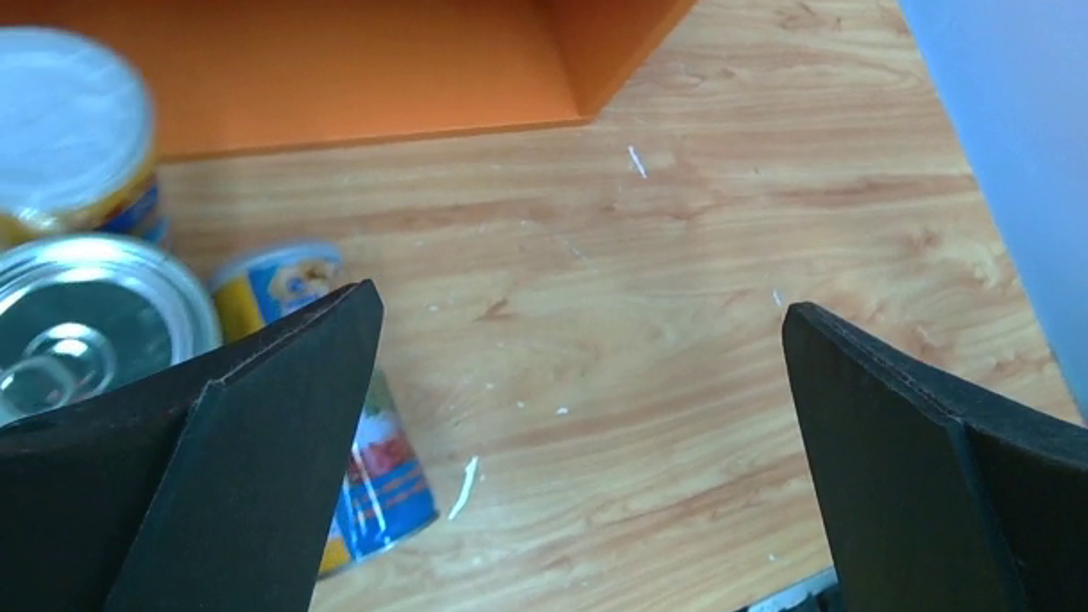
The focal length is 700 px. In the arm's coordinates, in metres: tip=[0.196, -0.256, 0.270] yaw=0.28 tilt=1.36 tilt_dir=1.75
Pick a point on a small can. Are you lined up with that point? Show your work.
Small can: at (383, 507)
Spot straight below the gripper: (393, 445)
Gap right in the image ~ 0.000 m
Gap up in the image ~ -0.026 m
Image right, in the arm's axes = (cos(yaw), sin(yaw)) = (cos(0.28), sin(0.28)) = (0.961, 0.276)
Image up, in the arm's axes = (-sin(yaw), cos(yaw)) = (-0.276, 0.961)
Move = gap right * image right + gap up * image up = 0.000 * (0.961, 0.276) + (-0.026) * (-0.276, 0.961) = (0.007, -0.025) m
Goal = tip + move = (0.196, -0.256) + (0.007, -0.025) = (0.203, -0.281) m
Distance to move = sqrt(0.007**2 + (-0.025)**2) = 0.026 m
Lined up (within 0.02 m)? 0.026 >= 0.02, so no
